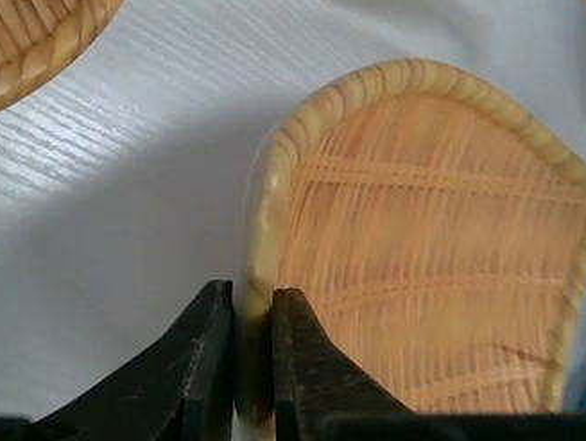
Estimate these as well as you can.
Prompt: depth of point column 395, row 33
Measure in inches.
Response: It's roughly 10.8 in from the lens.

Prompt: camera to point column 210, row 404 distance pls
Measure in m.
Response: 0.103 m.

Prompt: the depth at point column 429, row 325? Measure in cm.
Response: Approximately 25.1 cm.

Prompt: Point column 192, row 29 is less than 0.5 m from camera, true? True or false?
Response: True

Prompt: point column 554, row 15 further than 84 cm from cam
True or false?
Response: False

